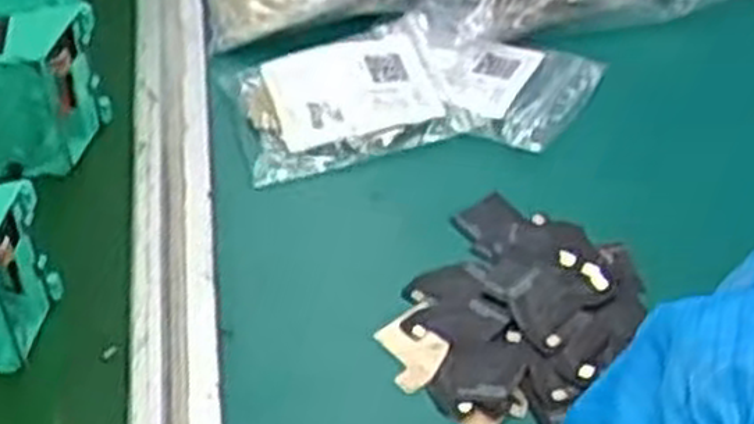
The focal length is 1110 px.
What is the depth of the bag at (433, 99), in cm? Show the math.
Endpoints: (234, 114), (605, 64)
True size ≈ 18.7 cm
Apparent size = sqrt((605 - 234)^2 + (114 - 64)^2) = 374 px
Distance from the camera = focal length * true size / apparent size = 1110 * 18.7 / 374 = 55.5 cm
